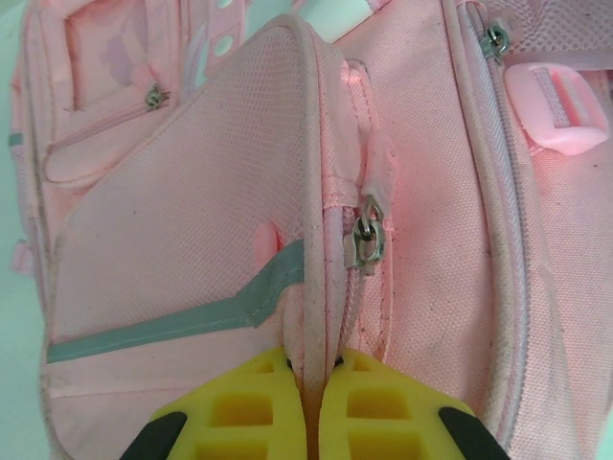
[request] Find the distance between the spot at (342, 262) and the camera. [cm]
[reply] 8.2
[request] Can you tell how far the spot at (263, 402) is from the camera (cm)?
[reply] 7.1
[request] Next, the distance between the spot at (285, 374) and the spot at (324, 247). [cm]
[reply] 2.7
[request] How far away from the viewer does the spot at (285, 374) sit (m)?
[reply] 0.076
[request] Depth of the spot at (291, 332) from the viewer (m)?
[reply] 0.083
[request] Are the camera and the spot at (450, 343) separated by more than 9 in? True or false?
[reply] false
